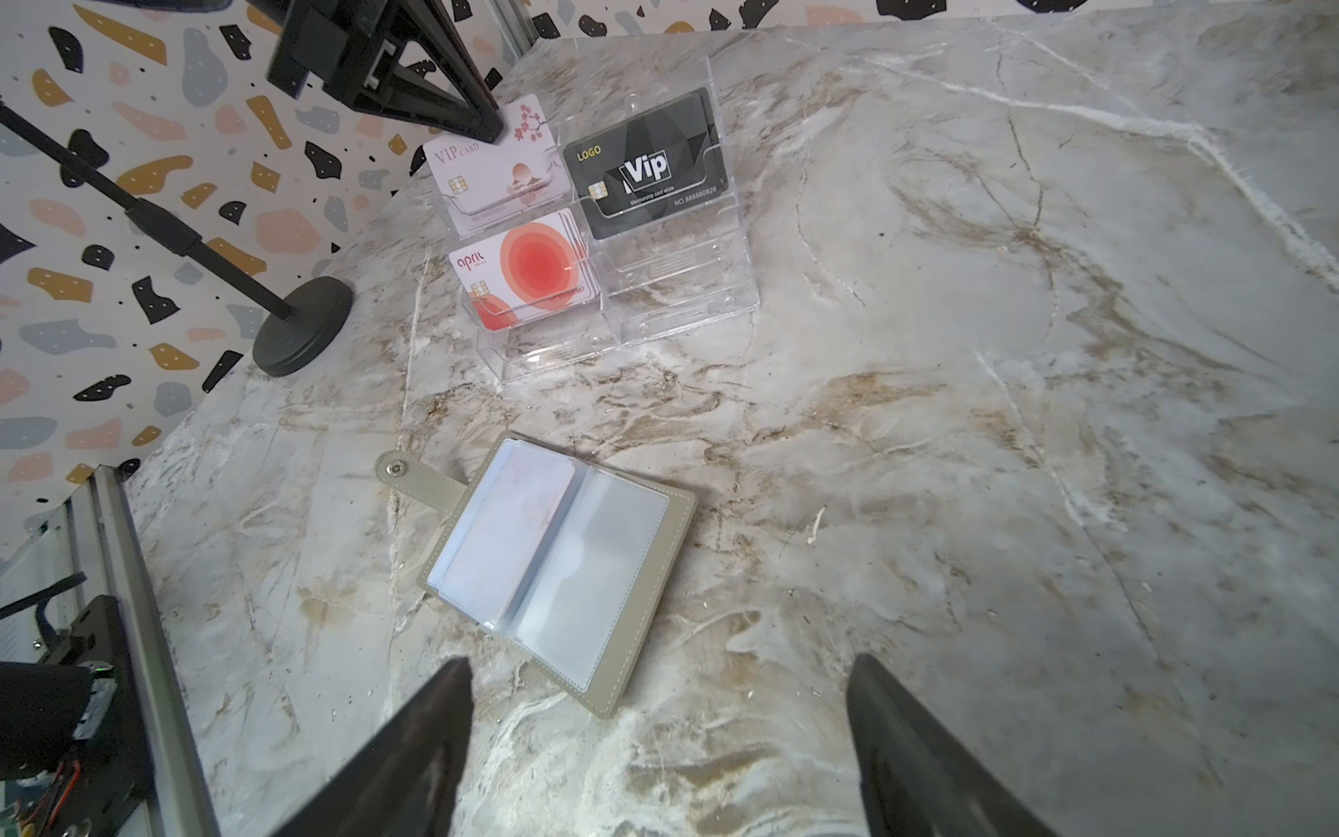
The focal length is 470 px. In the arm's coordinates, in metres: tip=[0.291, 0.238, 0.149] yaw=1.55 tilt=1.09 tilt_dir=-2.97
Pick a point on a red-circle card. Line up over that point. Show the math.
Red-circle card: at (533, 267)
Spot straight below the gripper: (765, 722)
Error right in the picture ≈ -0.116 m
Error up in the picture ≈ 0.240 m
Picture right, in the arm's axes = (cos(yaw), sin(yaw)) = (cos(1.55), sin(1.55)) = (0.021, 1.000)
Picture up, in the arm's axes = (-sin(yaw), cos(yaw)) = (-1.000, 0.021)
Move = error right · picture right + error up · picture up = -0.116 · (0.021, 1.000) + 0.240 · (-1.000, 0.021) = (-0.242, -0.111) m
New position = tip + move = (0.291, 0.238) + (-0.242, -0.111) = (0.049, 0.127) m
Length of the move = √((-0.242)² + (-0.111)²) = 0.266 m
Lined up before the move (within 0.02 m)? 0.266 ≥ 0.02, so no
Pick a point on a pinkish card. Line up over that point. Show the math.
Pinkish card: at (522, 508)
Spot straight below the gripper: (765, 722)
Error right in the picture ≈ -0.128 m
Error up in the picture ≈ 0.100 m
Picture right, in the arm's axes = (cos(yaw), sin(yaw)) = (cos(1.55), sin(1.55)) = (0.021, 1.000)
Picture up, in the arm's axes = (-sin(yaw), cos(yaw)) = (-1.000, 0.021)
Move = error right · picture right + error up · picture up = -0.128 · (0.021, 1.000) + 0.100 · (-1.000, 0.021) = (-0.103, -0.126) m
New position = tip + move = (0.291, 0.238) + (-0.103, -0.126) = (0.188, 0.112) m
Length of the move = √((-0.103)² + (-0.126)²) = 0.163 m
Lined up before the move (within 0.02 m)? 0.163 ≥ 0.02, so no
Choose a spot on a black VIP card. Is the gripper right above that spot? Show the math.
Black VIP card: at (645, 174)
Spot straight below the gripper: (765, 722)
Error right in the picture ≈ -0.030 m
Error up in the picture ≈ 0.263 m
Picture right, in the arm's axes = (cos(yaw), sin(yaw)) = (cos(1.55), sin(1.55)) = (0.021, 1.000)
Picture up, in the arm's axes = (-sin(yaw), cos(yaw)) = (-1.000, 0.021)
Move = error right · picture right + error up · picture up = -0.030 · (0.021, 1.000) + 0.263 · (-1.000, 0.021) = (-0.264, -0.024) m
New position = tip + move = (0.291, 0.238) + (-0.264, -0.024) = (0.027, 0.214) m
Length of the move = √((-0.264)² + (-0.024)²) = 0.265 m
Lined up (within 0.02 m)? 0.265 ≥ 0.02, so no
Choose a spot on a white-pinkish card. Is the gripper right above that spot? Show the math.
White-pinkish card: at (494, 169)
Spot straight below the gripper: (765, 722)
Error right in the picture ≈ -0.128 m
Error up in the picture ≈ 0.285 m
Picture right, in the arm's axes = (cos(yaw), sin(yaw)) = (cos(1.55), sin(1.55)) = (0.021, 1.000)
Picture up, in the arm's axes = (-sin(yaw), cos(yaw)) = (-1.000, 0.021)
Move = error right · picture right + error up · picture up = -0.128 · (0.021, 1.000) + 0.285 · (-1.000, 0.021) = (-0.288, -0.122) m
New position = tip + move = (0.291, 0.238) + (-0.288, -0.122) = (0.003, 0.116) m
Length of the move = √((-0.288)² + (-0.122)²) = 0.313 m
Lined up (within 0.02 m)? 0.313 ≥ 0.02, so no
